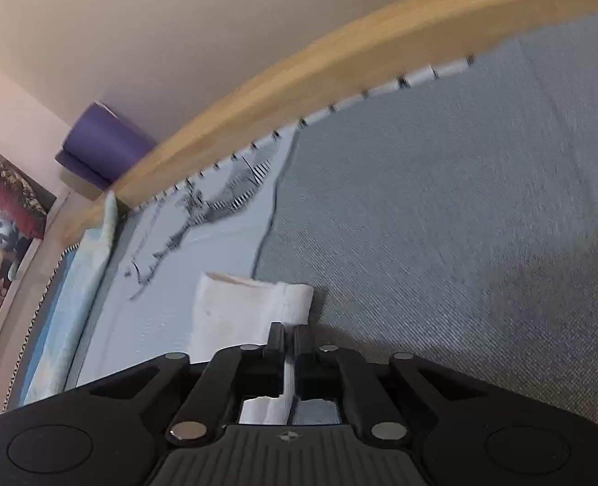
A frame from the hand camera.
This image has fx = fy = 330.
Between pixel (x=510, y=60) and the purple roll seen at (x=107, y=147), the one closer to the camera is pixel (x=510, y=60).
From pixel (x=388, y=414) to pixel (x=510, y=60) it is 23.7 cm.
From the viewpoint of this photo, pixel (x=499, y=211) is 14.2 cm away.
The range from the camera to pixel (x=37, y=262) is 93.5 cm.
Of the pair pixel (x=535, y=323) and pixel (x=388, y=414), the one farther out is pixel (x=535, y=323).
The camera sees pixel (x=428, y=349) at a depth of 13.2 cm.
